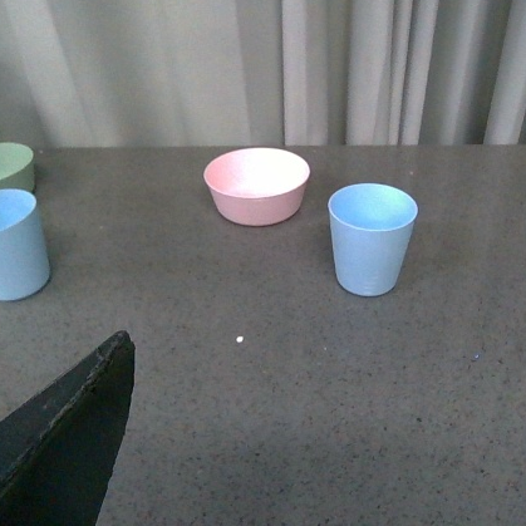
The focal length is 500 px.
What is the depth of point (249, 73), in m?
0.68
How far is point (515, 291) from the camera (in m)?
0.47
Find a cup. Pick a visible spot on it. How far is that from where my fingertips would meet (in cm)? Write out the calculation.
Where the fingertips would meet: pixel (337, 342), depth ≈ 10.0 cm
Cup: pixel (374, 215), depth ≈ 47.5 cm
Ahead = object depth − fingertip depth = 47.5 − 10.0 = 37.5 cm
Right of the fingertips ≈ 6.5 cm
Down from the fingertips ≈ -3.7 cm
Distance = √(ahead² + right² + down²) = √(37.5² + 6.5² + (-3.7)²) = 38.2 cm
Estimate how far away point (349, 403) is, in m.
0.36
